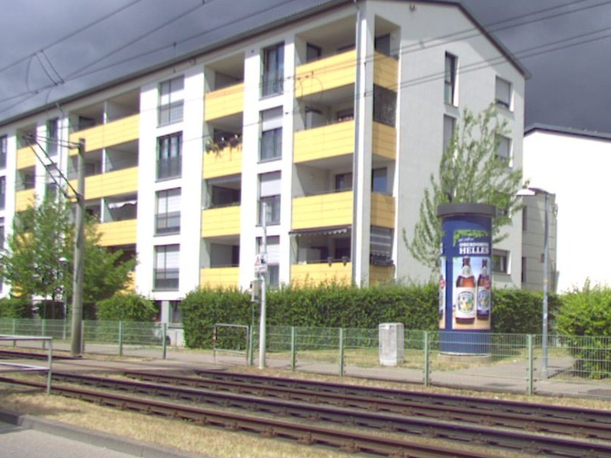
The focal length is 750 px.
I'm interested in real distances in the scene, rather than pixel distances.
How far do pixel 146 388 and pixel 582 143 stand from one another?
3318 centimetres

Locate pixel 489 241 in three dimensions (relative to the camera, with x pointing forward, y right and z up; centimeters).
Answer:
(1930, 485, -32)

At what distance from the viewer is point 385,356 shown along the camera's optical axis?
19.3 metres

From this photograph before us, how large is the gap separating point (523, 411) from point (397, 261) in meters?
18.2

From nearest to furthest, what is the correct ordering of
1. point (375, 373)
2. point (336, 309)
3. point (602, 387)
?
point (602, 387), point (375, 373), point (336, 309)

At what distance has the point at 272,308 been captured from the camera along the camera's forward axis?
2720cm

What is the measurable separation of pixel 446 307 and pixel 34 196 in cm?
3679

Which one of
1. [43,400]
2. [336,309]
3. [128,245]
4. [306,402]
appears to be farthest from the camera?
[128,245]

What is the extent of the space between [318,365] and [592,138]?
89.9ft

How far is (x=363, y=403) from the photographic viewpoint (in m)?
12.4

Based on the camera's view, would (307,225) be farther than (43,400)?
Yes

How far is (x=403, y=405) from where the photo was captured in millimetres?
11781

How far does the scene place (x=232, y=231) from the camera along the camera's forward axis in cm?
3453

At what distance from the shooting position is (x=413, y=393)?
1355 centimetres

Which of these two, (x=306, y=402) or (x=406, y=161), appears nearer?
(x=306, y=402)

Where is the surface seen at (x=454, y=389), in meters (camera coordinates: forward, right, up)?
(14.42, 2.96, -3.10)

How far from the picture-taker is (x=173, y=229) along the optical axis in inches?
1498

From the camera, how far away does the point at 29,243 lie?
41443 mm

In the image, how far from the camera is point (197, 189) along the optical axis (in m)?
36.6

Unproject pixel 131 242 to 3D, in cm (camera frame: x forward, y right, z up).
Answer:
(4071, -907, -76)

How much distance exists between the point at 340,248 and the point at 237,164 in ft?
20.5

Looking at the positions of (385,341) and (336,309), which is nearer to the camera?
(385,341)

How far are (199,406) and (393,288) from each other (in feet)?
55.4
